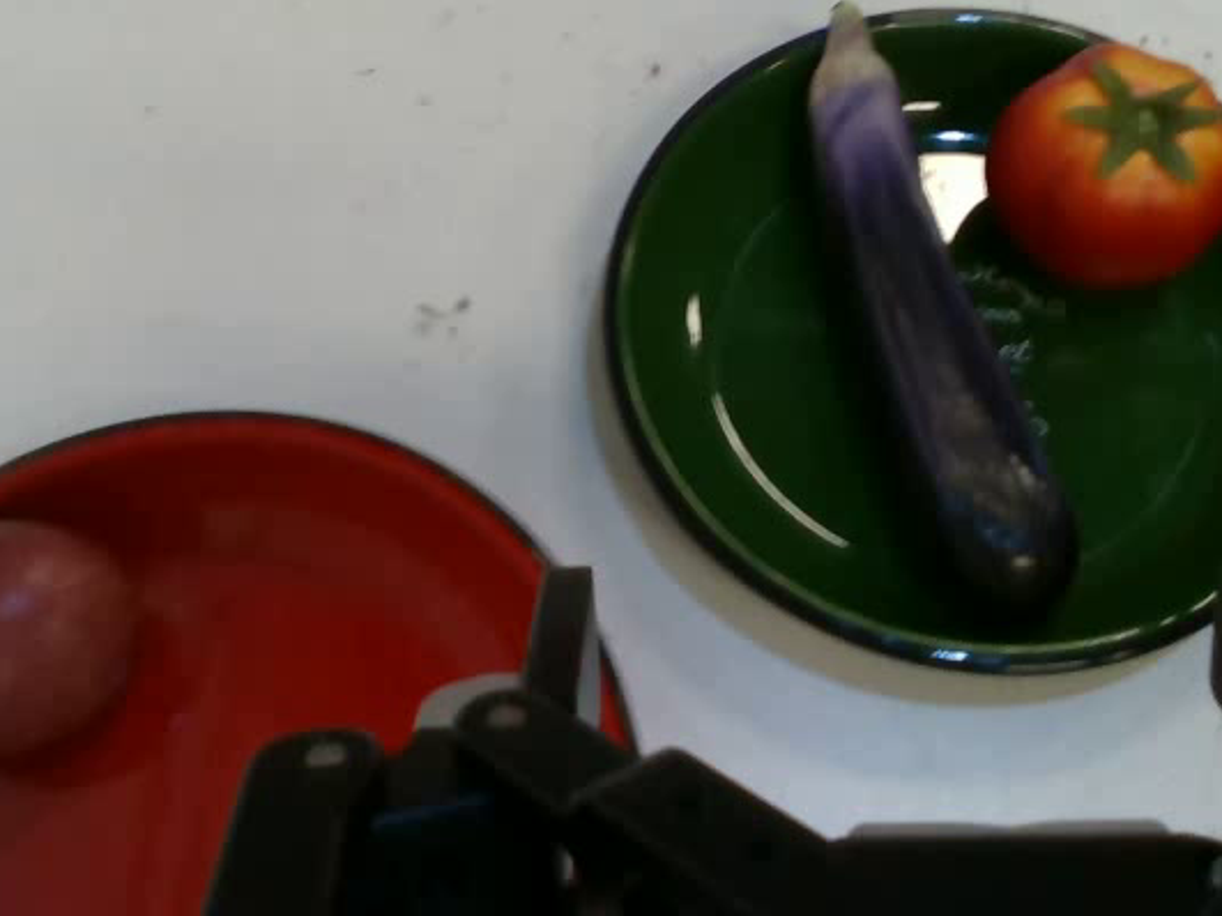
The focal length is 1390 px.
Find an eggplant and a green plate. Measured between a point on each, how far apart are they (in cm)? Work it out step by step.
Eggplant: at (933, 330), depth ~ 41.0 cm
Green plate: at (1195, 433), depth ~ 43.6 cm
Offset across the image ~ 9.2 cm
Depth offset = 43.6 - 41.0 = 2.6 cm
Total distance = sqrt(offset across the image**2 + depth offset**2) = sqrt(9.2**2 + 2.6**2) = 9.6 cm
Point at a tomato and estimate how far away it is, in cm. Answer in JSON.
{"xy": [1117, 159], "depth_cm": 41.1}
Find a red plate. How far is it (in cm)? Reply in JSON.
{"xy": [295, 571], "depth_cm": 41.6}
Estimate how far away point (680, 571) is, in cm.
42.1
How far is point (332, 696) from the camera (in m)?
0.402
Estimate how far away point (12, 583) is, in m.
0.367
